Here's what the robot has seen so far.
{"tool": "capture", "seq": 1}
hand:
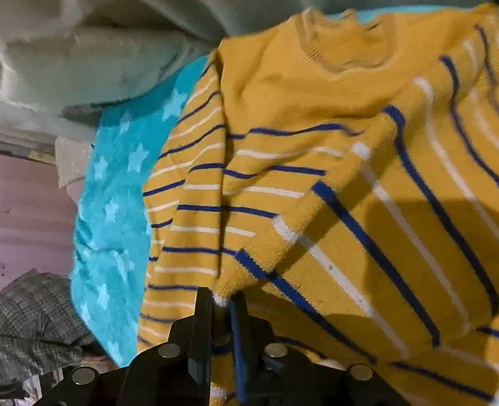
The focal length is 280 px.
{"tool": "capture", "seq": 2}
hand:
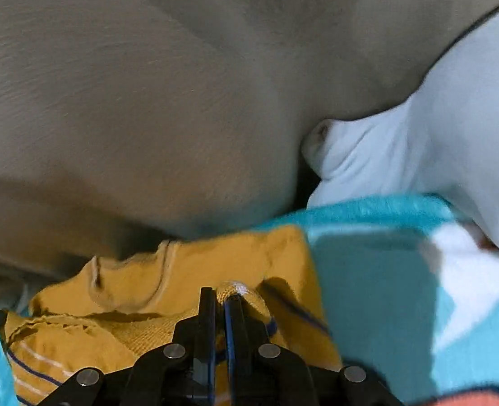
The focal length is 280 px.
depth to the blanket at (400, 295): 15.0cm.
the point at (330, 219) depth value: 19.0cm.
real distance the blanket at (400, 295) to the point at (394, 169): 8.8cm.
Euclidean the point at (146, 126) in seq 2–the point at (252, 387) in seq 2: 11.6cm.
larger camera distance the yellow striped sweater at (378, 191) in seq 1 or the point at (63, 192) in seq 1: The point at (63, 192) in seq 1.
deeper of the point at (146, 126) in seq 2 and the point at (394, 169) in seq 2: The point at (394, 169) in seq 2.
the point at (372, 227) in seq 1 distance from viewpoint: 12.4cm.
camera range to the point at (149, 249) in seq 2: 27.2cm.
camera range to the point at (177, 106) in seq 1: 36.6cm.
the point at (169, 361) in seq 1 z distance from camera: 6.4cm.
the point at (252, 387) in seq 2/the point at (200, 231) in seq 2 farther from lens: The point at (200, 231) in seq 2.
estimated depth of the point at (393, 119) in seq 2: 18.1cm.
